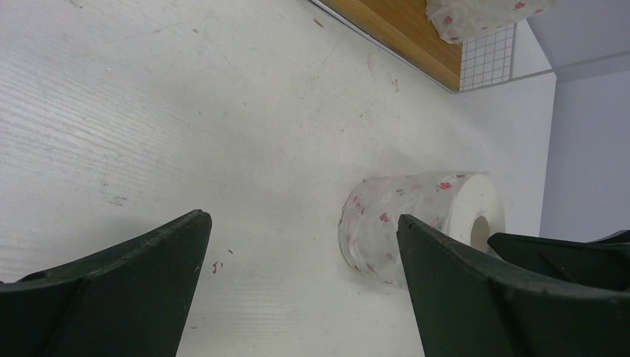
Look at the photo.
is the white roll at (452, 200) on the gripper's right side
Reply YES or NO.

YES

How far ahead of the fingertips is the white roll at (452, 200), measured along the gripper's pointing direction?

about 6.5 centimetres

